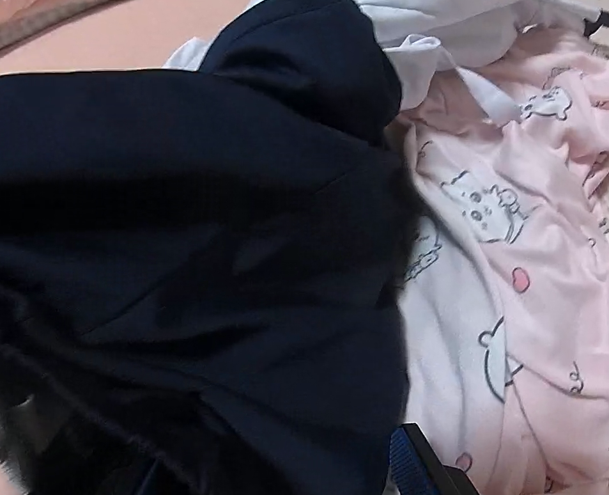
<question>Depth estimate for the spot at column 275, row 139, please.</question>
<answer>roughly 10.6 cm</answer>
<question>depth of the spot at column 452, row 429</question>
<answer>roughly 11.3 cm</answer>
<question>the spot at column 426, row 434 further than 4.9 cm from cam</question>
<answer>yes</answer>
<question>Identify whichever of the spot at column 585, row 318 and the spot at column 211, row 22 lies farther from the camera.</question>
<answer>the spot at column 211, row 22</answer>
<question>depth check: the spot at column 466, row 127 vs the spot at column 85, row 160, which is farther</question>
<answer>the spot at column 466, row 127</answer>
